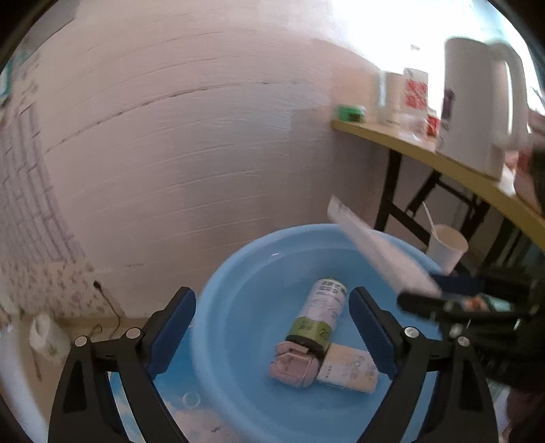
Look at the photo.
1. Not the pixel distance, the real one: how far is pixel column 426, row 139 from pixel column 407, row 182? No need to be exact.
23cm
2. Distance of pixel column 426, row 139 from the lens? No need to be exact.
31cm
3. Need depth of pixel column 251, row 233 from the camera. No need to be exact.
65cm
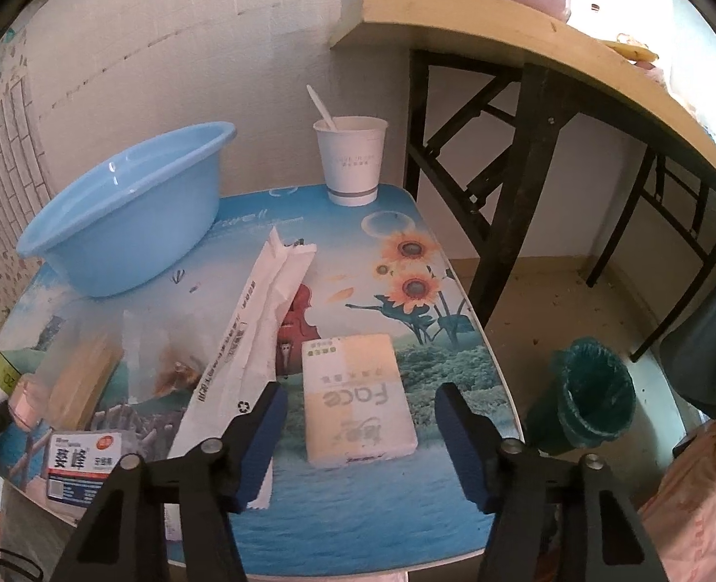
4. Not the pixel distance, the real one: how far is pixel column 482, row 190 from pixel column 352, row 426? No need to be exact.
33cm
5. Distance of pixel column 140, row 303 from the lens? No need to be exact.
20cm
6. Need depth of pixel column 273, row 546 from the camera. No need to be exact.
9cm
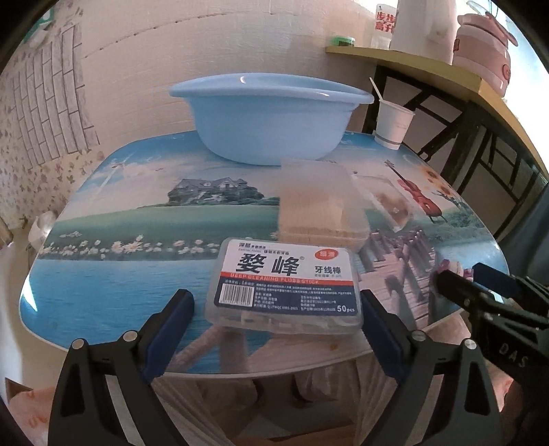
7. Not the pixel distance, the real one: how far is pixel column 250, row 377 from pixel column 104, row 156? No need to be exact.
98cm
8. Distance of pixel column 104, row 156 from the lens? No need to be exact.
63cm
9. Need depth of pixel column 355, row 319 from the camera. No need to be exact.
9cm
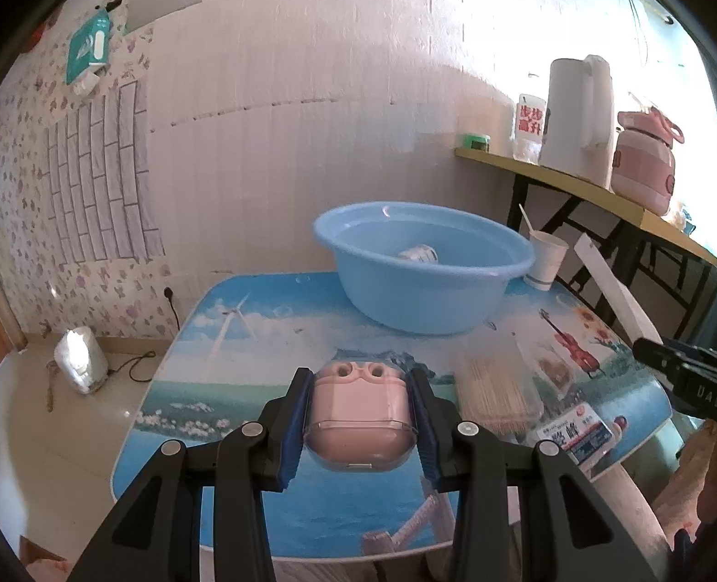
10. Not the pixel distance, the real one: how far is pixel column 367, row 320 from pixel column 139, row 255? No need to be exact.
87cm
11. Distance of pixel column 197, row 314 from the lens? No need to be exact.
31cm
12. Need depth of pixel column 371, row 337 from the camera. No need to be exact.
28cm
